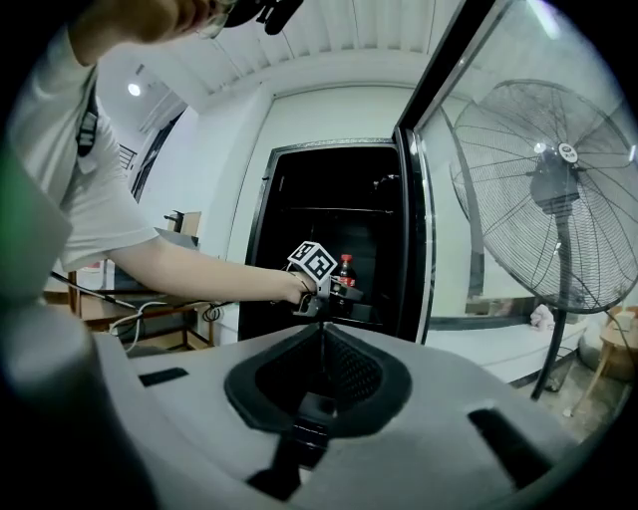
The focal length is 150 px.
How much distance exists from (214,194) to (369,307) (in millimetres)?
1231

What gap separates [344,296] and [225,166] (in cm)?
130.1

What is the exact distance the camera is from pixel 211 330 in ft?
2.376

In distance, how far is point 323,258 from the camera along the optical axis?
310mm

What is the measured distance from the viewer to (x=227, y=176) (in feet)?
3.292

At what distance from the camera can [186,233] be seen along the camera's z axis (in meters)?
0.915

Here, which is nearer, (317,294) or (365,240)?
(317,294)

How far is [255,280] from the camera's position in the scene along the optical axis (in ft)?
0.847

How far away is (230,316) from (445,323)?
4.174ft

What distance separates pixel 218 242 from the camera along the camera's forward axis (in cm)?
100.2

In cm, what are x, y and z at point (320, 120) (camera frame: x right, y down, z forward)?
(-2.0, -118.1, 106.5)

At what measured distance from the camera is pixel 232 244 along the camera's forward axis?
1.064 metres

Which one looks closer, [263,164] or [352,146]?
[352,146]

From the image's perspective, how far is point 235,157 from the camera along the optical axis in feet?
3.400

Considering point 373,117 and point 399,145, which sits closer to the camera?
point 399,145

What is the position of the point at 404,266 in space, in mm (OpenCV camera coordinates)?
(131, 21, 223)

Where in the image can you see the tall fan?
(558, 188)

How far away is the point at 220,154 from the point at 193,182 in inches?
13.98
